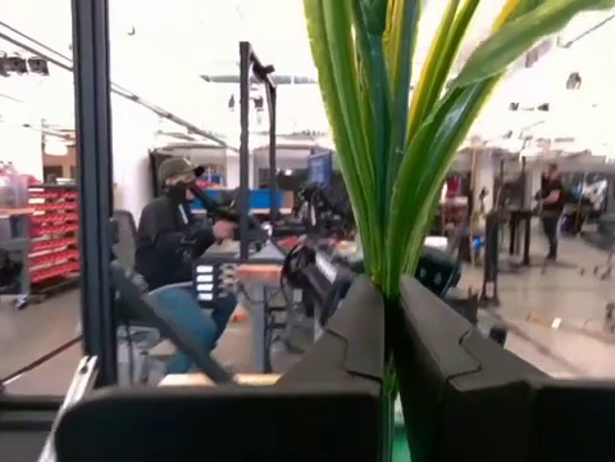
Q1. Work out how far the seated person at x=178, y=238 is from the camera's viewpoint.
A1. I'd estimate 221.5 centimetres.

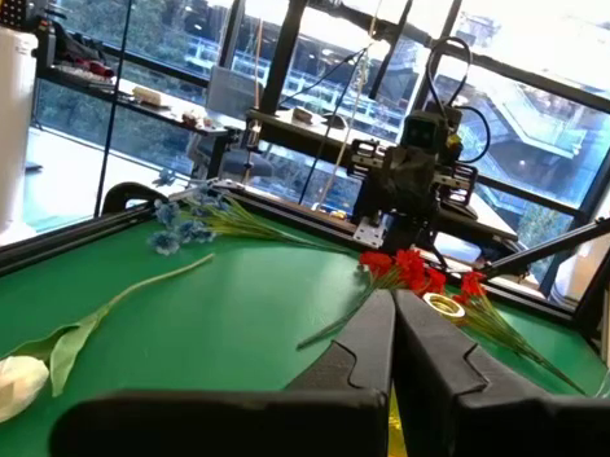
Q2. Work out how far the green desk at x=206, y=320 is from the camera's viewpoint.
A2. I'd estimate 46.6 centimetres.

